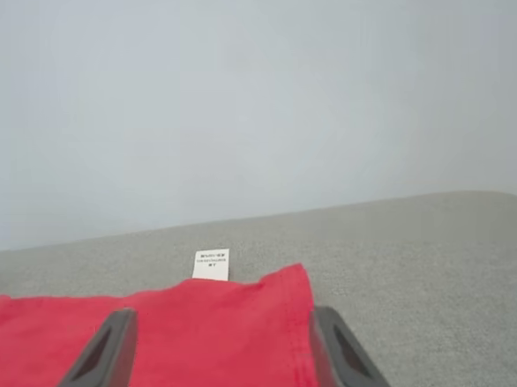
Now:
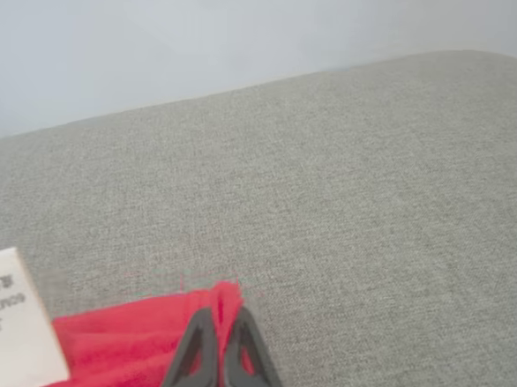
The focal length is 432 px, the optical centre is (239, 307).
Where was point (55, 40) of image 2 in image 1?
[173, 167]
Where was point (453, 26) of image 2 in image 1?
[483, 171]
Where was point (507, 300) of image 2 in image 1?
[493, 358]
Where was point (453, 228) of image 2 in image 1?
[461, 313]
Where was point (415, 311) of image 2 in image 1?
[429, 360]
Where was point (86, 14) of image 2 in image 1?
[199, 151]
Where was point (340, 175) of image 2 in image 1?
[384, 274]
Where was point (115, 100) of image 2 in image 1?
[209, 211]
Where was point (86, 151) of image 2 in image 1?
[200, 246]
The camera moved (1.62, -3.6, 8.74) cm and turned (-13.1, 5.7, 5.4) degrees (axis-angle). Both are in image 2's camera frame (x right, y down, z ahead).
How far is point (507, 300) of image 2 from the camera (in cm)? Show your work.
In image 1: (493, 358)
Lens distortion: small
Corrected for the turn = (493, 358) rotated by (13.1, -5.7, -5.4) degrees = (438, 238)
Shift in x = 438 - 507 = -69 px
Pixels from centre = 438 - 239 = 199 px
Depth = (focal length * move right - pixels from centre * move ahead) / shift = (432 * 1.62 - 199 * 8.74) / (-69) = (699.84 - 1739.26) / (-69) = -1039.42 / (-69) = 15.1 cm
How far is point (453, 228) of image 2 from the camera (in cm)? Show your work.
In image 1: (461, 313)
Lens distortion: small
Corrected for the turn = (461, 313) rotated by (13.1, -5.7, -5.4) degrees = (409, 196)
Shift in x = 409 - 453 = -44 px
Pixels from centre = 409 - 239 = 170 px
Depth = (focal length * move right - pixels from centre * move ahead) / shift = (432 * 1.62 - 170 * 8.74) / (-44) = (699.84 - 1485.8) / (-44) = -785.96 / (-44) = 17.9 cm
